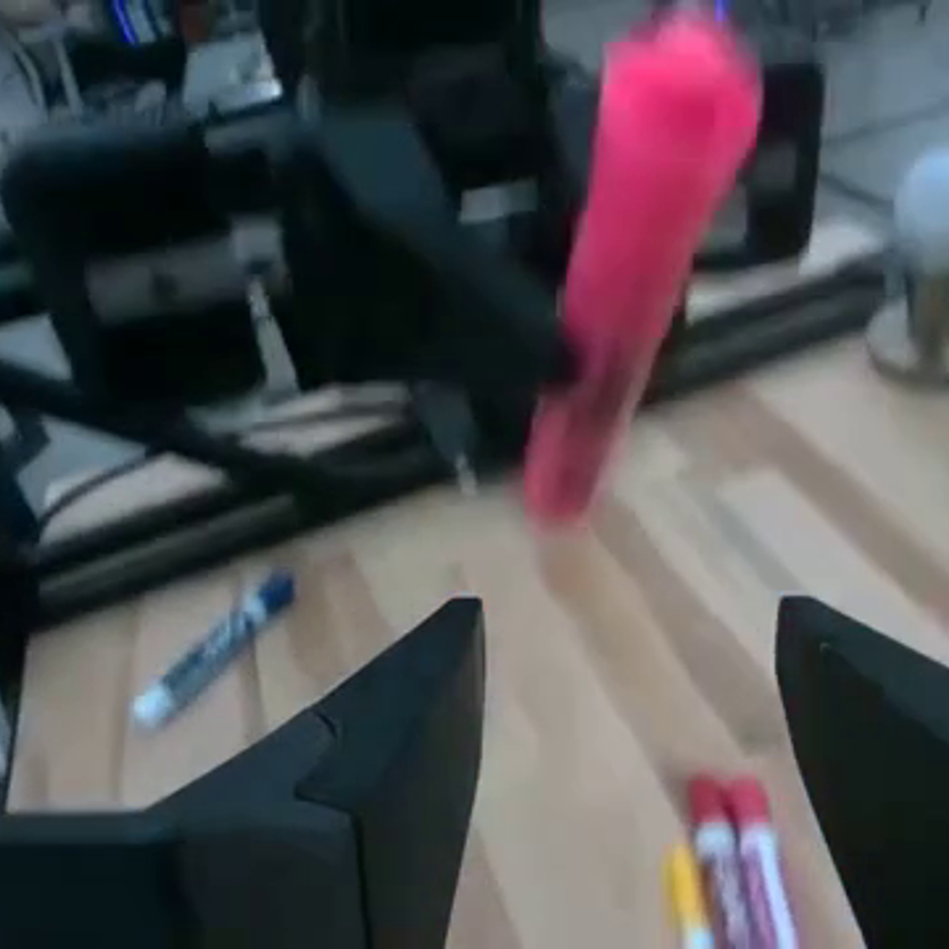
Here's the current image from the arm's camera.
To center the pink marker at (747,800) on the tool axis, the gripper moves 7.9 centimeters to the right and 21.5 centimeters down.
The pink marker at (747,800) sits 38.5 centimeters from the camera.
